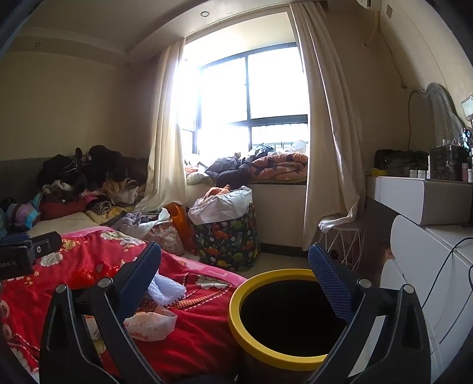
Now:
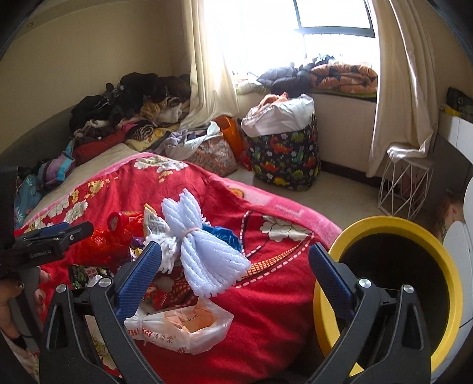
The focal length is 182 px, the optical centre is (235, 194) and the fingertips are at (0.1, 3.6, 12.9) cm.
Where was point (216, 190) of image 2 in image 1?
[166, 259]
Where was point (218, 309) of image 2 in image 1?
[168, 311]
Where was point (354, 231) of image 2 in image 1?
[255, 280]
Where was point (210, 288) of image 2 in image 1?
[164, 299]
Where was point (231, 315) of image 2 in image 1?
[176, 314]
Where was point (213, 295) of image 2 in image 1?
[165, 305]
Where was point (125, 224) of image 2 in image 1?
[107, 270]
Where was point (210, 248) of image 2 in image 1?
[163, 282]
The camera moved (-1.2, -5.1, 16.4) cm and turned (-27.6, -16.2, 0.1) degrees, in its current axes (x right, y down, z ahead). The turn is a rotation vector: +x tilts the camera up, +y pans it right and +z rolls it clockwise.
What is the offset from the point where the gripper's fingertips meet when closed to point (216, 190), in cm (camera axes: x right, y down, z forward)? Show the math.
Match in image 1: (166, 259)
Lens distortion: too large to triangulate
Depth ≈ 33.8 cm
Right of the camera = (x - centre x) · depth / focal length = (216 - 235) · 33.8 / 182 = -3.5 cm
Down from the camera = (y - centre y) · depth / focal length = (190 - 194) · 33.8 / 182 = -0.7 cm
Offset = (right, down, depth) - fingertips = (-3.5, -0.7, 33.8) - (0.1, 3.6, 12.9) = (-3.6, -4.3, 20.9) cm
Would the fingertips close on that exact spot? no
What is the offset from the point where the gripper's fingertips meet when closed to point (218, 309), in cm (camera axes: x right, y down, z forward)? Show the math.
Match in image 1: (168, 311)
Lens distortion: too large to triangulate
Depth ≈ 13.9 cm
Right of the camera ≈ -1.6 cm
Down from the camera ≈ 10.4 cm
Offset = (right, down, depth) - fingertips = (-1.6, 10.4, 13.9) - (0.1, 3.6, 12.9) = (-1.7, 6.8, 1.0) cm
Would the fingertips close on that exact spot? no
